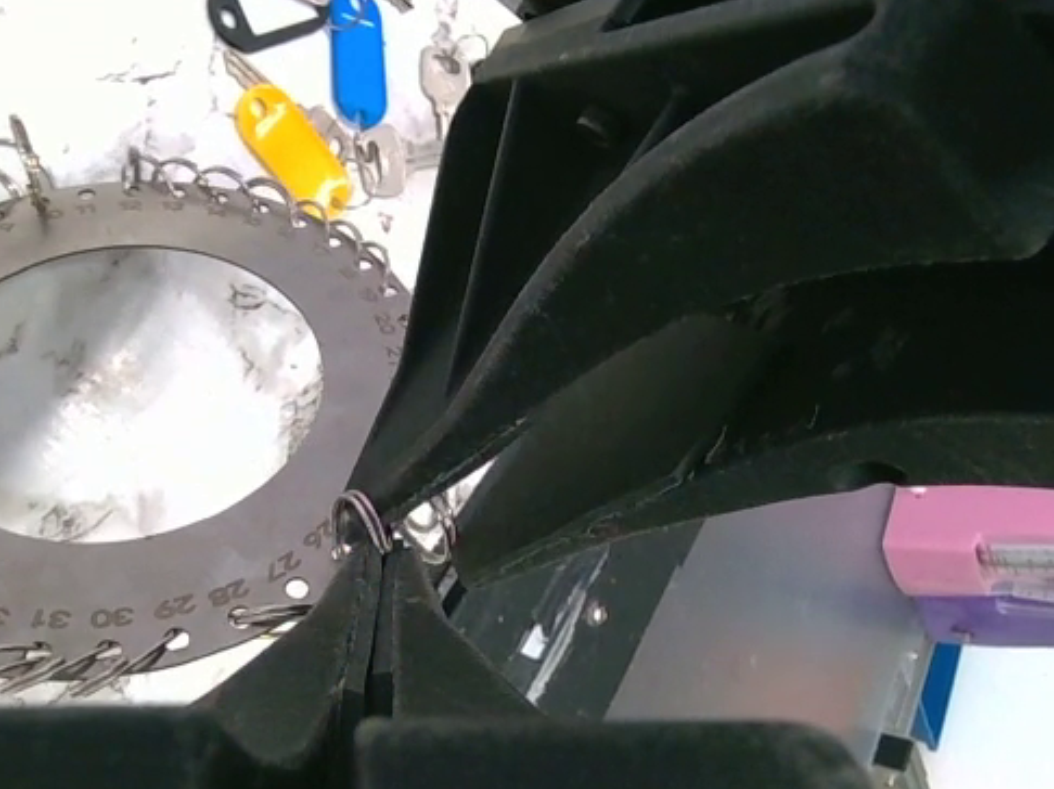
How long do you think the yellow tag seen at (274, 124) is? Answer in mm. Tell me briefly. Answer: The real-world length of the yellow tag seen at (274, 124) comes to approximately 48 mm.
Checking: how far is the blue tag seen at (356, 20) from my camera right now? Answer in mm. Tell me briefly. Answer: The depth of the blue tag seen at (356, 20) is 291 mm.
